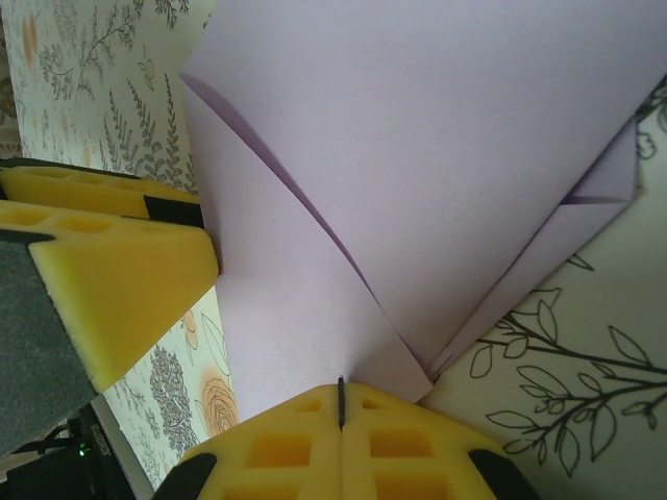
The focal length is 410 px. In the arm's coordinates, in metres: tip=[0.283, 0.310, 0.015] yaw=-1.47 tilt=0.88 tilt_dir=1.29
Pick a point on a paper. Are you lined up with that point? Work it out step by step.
Paper: pixel (434, 125)
Going straight down, the gripper lands at: (346, 402)
Offset right in the picture: about 0.023 m
Offset up in the picture: about 0.059 m
Picture right, in the arm's axes = (cos(yaw), sin(yaw)) = (cos(-1.47), sin(-1.47)) = (0.101, -0.995)
Picture up, in the arm's axes = (-sin(yaw), cos(yaw)) = (0.995, 0.101)
Move = offset right * picture right + offset up * picture up = 0.023 * (0.101, -0.995) + 0.059 * (0.995, 0.101) = (0.061, -0.017) m
Goal = tip + move = (0.283, 0.310) + (0.061, -0.017) = (0.344, 0.293) m
Length of the move = sqrt(0.061^2 + (-0.017)^2) = 0.063 m
Lined up (within 0.02 m)? 0.063 >= 0.02, so no
